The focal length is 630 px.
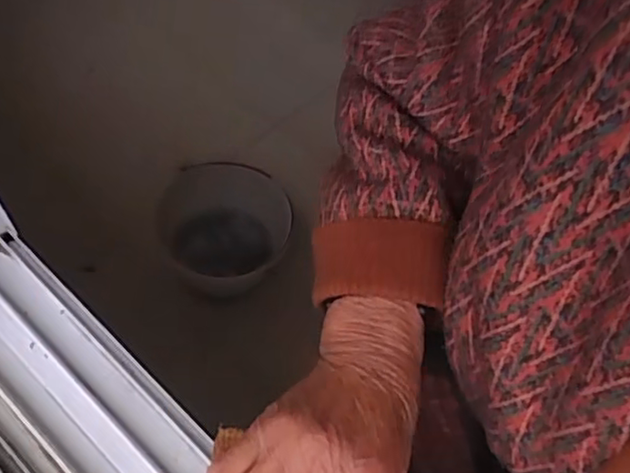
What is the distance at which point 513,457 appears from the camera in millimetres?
294

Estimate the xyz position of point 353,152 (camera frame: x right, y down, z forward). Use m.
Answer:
(0.023, -0.050, 0.373)

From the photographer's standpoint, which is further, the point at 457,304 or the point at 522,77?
the point at 457,304

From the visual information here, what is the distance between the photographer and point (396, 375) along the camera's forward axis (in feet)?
1.009

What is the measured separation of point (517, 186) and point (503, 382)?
9.0 cm

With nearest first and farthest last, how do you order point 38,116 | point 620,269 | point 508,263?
point 620,269
point 508,263
point 38,116

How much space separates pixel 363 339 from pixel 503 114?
13.0cm

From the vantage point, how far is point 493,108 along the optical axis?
28.4cm

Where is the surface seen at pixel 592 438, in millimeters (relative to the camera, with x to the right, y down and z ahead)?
(109, 79, 246)

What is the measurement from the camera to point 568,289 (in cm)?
25.3

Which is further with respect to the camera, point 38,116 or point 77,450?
point 38,116

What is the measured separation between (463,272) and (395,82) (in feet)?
0.402

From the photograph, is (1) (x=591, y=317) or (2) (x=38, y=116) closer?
(1) (x=591, y=317)

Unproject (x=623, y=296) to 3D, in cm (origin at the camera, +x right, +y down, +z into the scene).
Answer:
(11.1, 2.1, 22.6)

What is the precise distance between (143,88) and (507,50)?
185.4cm

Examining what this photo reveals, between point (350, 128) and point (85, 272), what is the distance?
1176 mm

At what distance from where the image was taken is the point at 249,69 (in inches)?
87.48

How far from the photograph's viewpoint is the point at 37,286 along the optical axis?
373mm

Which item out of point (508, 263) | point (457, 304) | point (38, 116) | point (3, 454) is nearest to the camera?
point (508, 263)

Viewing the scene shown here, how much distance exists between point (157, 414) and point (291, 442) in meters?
0.102

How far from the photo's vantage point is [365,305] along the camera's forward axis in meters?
0.334

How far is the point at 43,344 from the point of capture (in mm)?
358

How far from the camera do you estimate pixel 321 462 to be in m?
0.269
